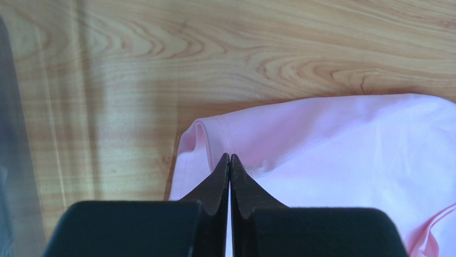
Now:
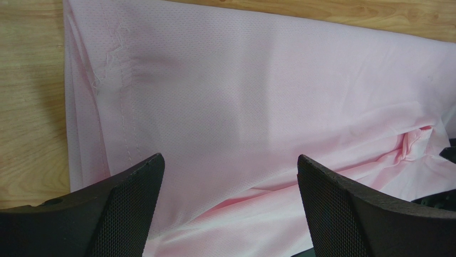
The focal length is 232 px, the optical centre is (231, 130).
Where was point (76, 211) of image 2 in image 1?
on the gripper
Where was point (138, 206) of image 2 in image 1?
on the gripper
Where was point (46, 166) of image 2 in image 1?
out of view
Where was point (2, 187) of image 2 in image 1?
out of view
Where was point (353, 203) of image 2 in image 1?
on the gripper
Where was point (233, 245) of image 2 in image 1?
out of view
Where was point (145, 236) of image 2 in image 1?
on the gripper
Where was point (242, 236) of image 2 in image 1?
out of view
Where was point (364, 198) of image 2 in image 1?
on the gripper
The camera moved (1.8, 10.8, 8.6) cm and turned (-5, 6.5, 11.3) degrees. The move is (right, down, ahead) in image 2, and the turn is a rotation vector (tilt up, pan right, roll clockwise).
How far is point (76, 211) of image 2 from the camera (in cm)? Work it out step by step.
Same point in image 1: it moves with the camera, so can't triangulate
Depth by eye ~ 6.5 cm
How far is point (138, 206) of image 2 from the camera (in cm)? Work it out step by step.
Same point in image 1: it moves with the camera, so can't triangulate
Depth by eye ~ 10.8 cm
